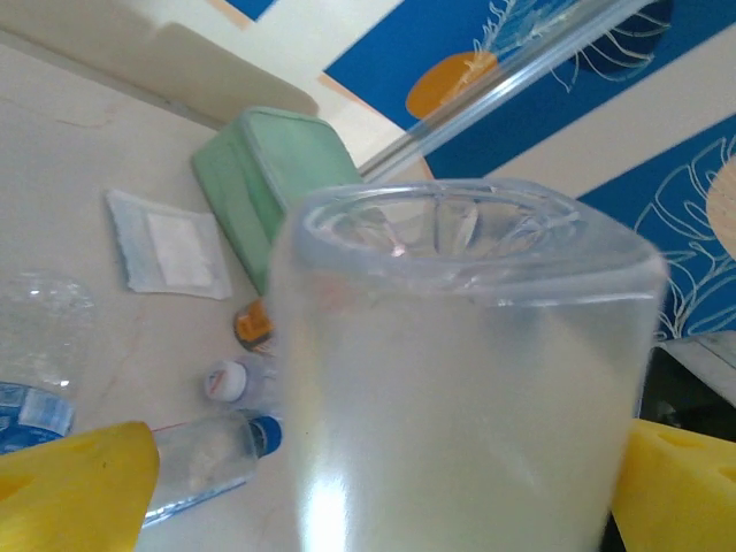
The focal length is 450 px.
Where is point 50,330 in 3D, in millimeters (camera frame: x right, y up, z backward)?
(-175, -30, -246)

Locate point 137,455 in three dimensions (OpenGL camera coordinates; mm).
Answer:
(-45, -35, -88)

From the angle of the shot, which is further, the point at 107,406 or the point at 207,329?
the point at 207,329

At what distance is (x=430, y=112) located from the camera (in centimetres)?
79.4

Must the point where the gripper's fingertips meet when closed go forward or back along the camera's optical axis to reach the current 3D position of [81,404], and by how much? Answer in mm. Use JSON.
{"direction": "forward", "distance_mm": 204}

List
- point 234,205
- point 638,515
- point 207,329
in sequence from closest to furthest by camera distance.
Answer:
point 638,515 < point 207,329 < point 234,205

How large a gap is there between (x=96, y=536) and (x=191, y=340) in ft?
1.10

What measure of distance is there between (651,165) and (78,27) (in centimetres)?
73.5

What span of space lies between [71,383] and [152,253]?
0.549ft

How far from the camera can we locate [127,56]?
0.48 metres

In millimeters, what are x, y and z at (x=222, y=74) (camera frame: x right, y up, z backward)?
(-178, 245, -548)

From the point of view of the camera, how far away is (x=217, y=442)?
12.11 inches

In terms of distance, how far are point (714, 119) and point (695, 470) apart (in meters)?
0.74

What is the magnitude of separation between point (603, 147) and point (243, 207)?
1.824 ft

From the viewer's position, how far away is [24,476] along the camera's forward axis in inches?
2.78

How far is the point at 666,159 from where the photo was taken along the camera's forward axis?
2.125 ft

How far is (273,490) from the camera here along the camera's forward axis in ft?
1.27

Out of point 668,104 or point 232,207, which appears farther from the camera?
point 668,104

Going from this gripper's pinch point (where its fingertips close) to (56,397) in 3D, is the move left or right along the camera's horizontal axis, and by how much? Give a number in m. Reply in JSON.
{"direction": "left", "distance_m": 0.164}

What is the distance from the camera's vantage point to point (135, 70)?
497mm

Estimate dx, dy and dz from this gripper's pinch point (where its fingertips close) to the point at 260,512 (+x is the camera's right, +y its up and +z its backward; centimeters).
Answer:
(-9.0, -15.8, -27.2)

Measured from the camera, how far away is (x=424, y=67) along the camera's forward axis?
680 millimetres

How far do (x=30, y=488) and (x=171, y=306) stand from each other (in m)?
0.35

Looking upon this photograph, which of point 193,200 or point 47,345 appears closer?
point 47,345

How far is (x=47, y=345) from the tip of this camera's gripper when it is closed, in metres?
0.23

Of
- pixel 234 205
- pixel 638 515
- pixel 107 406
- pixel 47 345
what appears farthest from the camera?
pixel 234 205

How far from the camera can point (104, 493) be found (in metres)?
0.08
